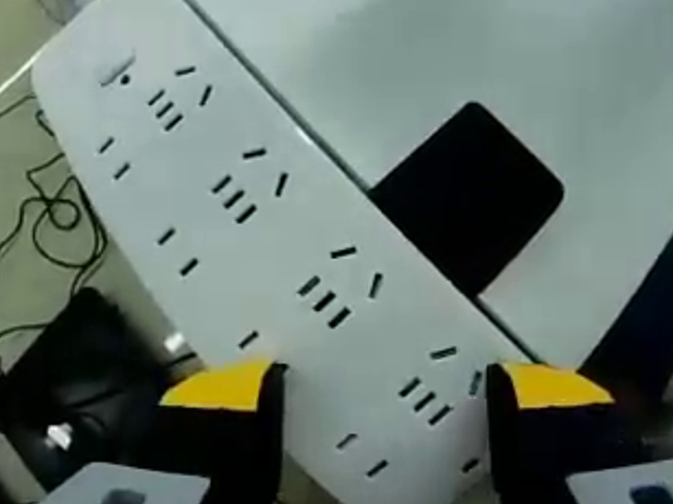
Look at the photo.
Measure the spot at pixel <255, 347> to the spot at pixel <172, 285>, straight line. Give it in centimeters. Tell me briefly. Looks like 3 centimetres.
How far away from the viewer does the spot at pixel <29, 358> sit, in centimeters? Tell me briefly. Estimated at 80 centimetres.
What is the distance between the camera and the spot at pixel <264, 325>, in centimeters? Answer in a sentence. I'd estimate 14 centimetres.
